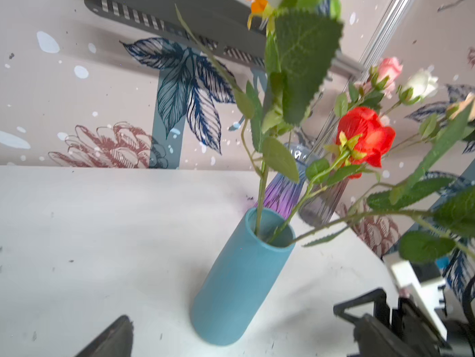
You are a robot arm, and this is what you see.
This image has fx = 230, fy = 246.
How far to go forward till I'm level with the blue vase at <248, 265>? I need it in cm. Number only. 14.8
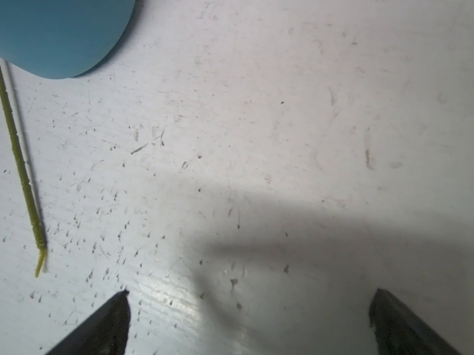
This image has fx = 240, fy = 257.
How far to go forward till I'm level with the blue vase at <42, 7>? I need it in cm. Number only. 7.6
